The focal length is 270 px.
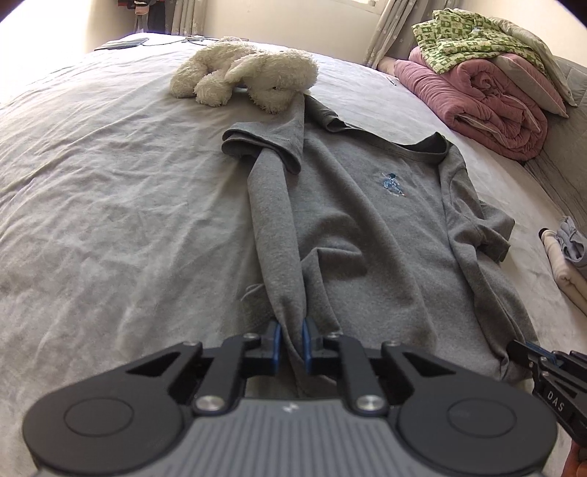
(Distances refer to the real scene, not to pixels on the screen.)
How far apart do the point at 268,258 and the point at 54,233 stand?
20.2 cm

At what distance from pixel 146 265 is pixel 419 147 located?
1.464ft

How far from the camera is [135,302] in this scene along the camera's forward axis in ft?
0.551

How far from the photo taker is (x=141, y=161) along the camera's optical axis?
269 millimetres

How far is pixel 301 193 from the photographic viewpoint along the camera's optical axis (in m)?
0.280

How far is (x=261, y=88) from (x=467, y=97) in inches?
28.95

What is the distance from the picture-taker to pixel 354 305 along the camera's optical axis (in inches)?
7.57

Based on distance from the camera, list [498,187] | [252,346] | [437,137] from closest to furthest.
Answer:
1. [252,346]
2. [437,137]
3. [498,187]

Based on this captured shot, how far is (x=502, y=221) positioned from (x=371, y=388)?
38.5 centimetres

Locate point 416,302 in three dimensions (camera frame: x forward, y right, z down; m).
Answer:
(0.191, 0.096, 0.033)

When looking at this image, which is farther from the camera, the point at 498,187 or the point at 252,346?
the point at 498,187

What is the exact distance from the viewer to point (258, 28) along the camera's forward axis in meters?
1.693

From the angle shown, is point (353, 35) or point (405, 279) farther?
point (353, 35)

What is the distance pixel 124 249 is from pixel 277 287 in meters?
0.131

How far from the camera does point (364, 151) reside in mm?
382

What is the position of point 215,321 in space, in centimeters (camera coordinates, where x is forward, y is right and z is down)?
(17.6, -5.0, 4.2)

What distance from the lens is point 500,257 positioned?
28.8 cm

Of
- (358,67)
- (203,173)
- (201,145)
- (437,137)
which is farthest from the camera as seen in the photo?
(358,67)

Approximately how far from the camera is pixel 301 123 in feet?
1.103

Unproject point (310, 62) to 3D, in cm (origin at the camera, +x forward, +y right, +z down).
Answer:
(37.6, 3.5, -32.9)

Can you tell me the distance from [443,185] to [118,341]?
1.426 feet

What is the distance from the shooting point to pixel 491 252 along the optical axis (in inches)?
11.00

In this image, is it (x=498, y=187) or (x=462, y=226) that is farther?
(x=498, y=187)
